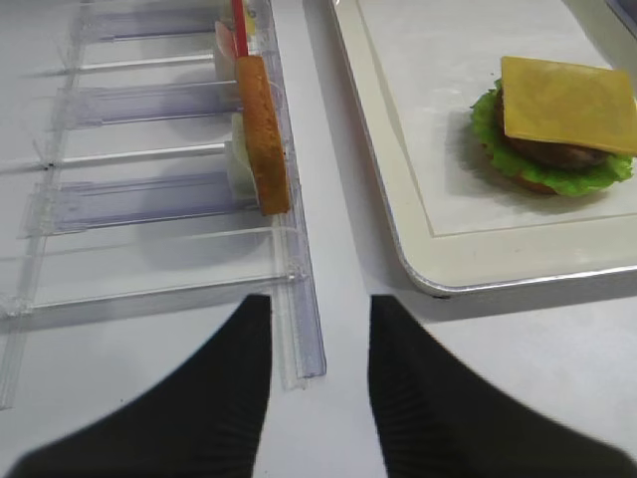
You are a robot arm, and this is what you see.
- Is the orange-brown round at (261, 134) out past 11 centimetres from the camera?
a. Yes
b. No
- a
- need distance the spot at pixel (23, 191) to the orange-brown round at (261, 134)
a. 13.3 centimetres
b. 31.7 centimetres
c. 48.9 centimetres
d. 20.5 centimetres
- d
- Kindly provide the distance between the spot at pixel (323, 393) and the spot at pixel (476, 37).
a. 24.7 centimetres
b. 35.2 centimetres
- b
- Next, the distance between the spot at pixel (203, 116) and the spot at pixel (589, 164).
a. 8.2 centimetres
b. 28.8 centimetres
c. 15.4 centimetres
- b
- Tell me how far into the scene the spot at pixel (203, 116) sits, measured from the camera.
a. 40.0 centimetres
b. 25.2 centimetres
- a
- From the camera, how far is the spot at pixel (23, 191)?
a. 63.8 centimetres
b. 35.5 centimetres
- b
- Depth of the spot at pixel (323, 393) from the viewer?
a. 27.5 centimetres
b. 38.6 centimetres
c. 19.5 centimetres
- a
- Could you estimate how far the spot at pixel (86, 375) is from the camera?
a. 28.0 centimetres
b. 16.5 centimetres
c. 9.7 centimetres
- a
